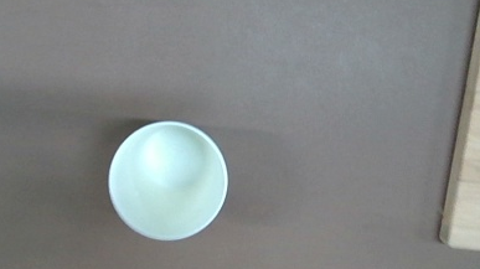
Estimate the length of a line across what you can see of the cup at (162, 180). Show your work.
Real span ≈ 7.7 cm
Endpoints: (108, 180), (227, 180)
Span in the image = 227 - 108 = 119 px
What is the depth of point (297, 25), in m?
0.372
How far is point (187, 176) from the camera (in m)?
0.363
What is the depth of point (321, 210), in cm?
39.0
